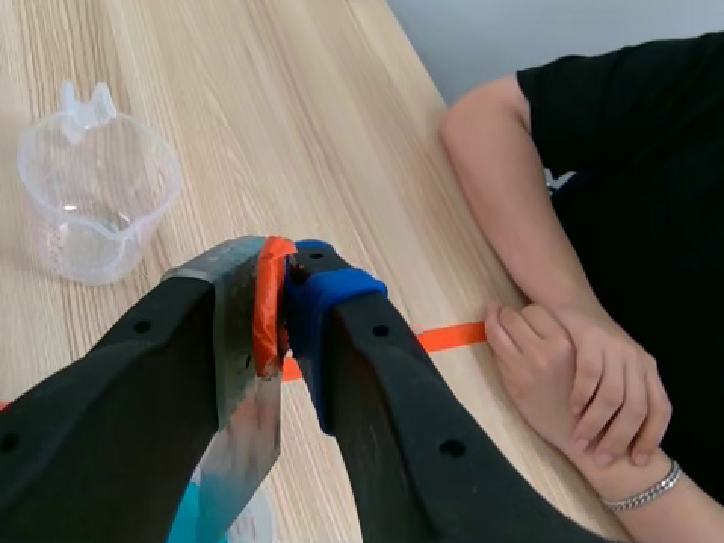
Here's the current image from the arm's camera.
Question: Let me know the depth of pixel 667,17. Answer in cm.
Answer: approximately 77.2 cm

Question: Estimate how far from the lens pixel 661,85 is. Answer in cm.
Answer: approximately 56.6 cm

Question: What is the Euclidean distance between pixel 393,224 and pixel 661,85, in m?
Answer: approximately 0.288 m

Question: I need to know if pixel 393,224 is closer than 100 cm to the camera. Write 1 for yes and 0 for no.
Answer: 1

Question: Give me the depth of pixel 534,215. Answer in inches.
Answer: approximately 23.0 in

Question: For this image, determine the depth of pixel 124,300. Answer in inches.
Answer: approximately 15.8 in

